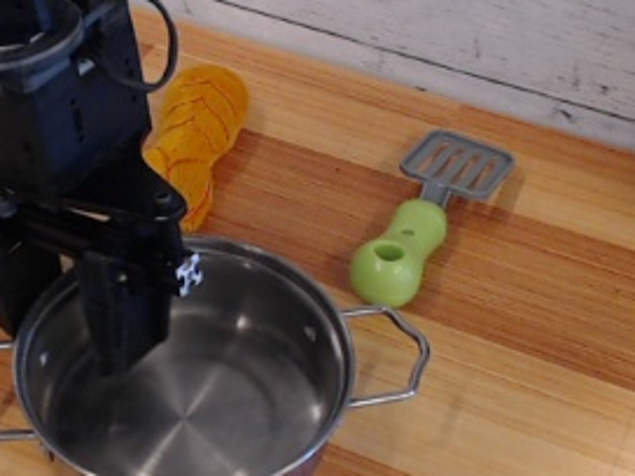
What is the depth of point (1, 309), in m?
0.455
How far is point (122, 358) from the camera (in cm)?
42.5
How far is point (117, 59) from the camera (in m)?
0.411
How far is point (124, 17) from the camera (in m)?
0.409
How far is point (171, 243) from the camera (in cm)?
39.8
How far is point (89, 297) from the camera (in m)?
0.415
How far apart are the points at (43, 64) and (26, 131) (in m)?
0.023
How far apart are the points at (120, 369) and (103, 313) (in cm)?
2.3
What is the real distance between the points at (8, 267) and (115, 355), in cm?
5.0
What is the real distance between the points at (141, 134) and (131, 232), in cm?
3.6
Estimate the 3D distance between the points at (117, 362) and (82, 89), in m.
0.083
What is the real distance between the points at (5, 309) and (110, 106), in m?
0.081
